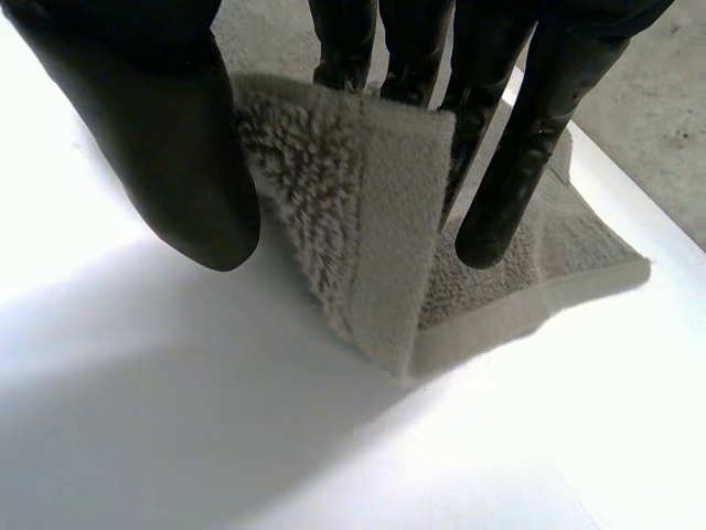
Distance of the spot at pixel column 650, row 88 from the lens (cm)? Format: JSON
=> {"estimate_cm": 57.2}
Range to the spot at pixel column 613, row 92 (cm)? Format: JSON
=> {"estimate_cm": 60.3}
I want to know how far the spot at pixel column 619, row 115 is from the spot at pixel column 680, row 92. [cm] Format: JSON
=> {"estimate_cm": 6.9}
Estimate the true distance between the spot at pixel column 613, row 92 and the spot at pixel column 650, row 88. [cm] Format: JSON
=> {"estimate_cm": 4.3}
